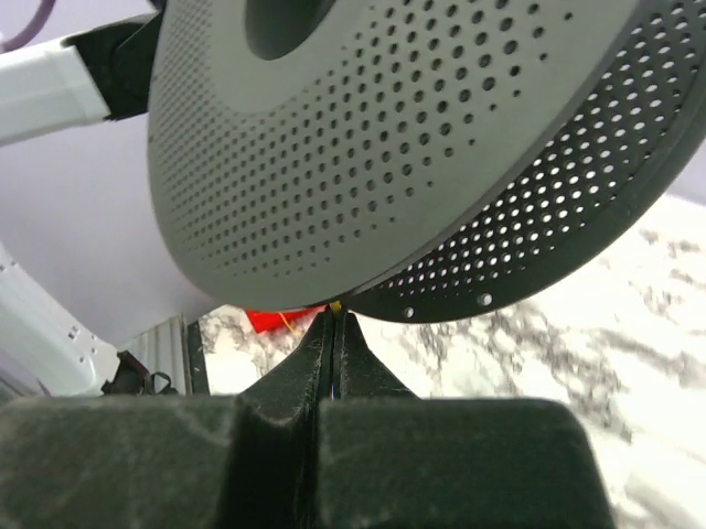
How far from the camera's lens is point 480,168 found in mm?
71

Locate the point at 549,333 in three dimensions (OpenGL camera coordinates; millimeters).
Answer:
(228, -78, -506)

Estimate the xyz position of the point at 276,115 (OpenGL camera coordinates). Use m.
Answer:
(-0.020, 0.039, -0.111)

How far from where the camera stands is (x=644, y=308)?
490mm

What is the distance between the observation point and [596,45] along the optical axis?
6.1 cm

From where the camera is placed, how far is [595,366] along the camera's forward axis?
1.495ft

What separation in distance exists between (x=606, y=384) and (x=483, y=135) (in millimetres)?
457

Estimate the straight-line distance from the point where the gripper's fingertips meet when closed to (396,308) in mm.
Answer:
21

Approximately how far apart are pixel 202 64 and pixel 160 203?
0.051 metres

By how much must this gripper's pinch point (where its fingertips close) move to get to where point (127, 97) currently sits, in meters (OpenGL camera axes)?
(-0.154, 0.139, -0.152)

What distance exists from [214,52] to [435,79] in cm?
9.8

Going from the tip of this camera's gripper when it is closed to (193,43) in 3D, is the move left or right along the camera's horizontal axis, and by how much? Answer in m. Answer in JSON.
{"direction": "left", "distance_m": 0.054}

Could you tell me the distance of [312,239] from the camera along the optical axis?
0.095 metres

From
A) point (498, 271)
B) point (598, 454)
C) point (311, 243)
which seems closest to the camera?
point (311, 243)

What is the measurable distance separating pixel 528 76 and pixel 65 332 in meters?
0.508

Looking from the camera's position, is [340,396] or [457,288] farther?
[457,288]

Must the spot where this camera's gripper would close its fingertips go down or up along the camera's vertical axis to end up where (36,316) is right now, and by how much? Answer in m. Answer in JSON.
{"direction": "down", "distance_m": 0.029}

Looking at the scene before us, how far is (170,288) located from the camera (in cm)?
77.8

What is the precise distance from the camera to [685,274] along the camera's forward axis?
0.506m

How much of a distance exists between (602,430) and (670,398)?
0.235 feet

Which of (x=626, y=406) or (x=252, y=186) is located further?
(x=626, y=406)

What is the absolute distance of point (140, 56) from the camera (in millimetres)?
286

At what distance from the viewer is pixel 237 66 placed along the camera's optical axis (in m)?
0.131

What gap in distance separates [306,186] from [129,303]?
77.4 cm

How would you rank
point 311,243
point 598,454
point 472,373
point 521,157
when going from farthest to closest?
point 472,373, point 598,454, point 311,243, point 521,157

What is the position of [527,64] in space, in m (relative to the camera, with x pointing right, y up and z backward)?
(0.027, 0.032, -0.067)
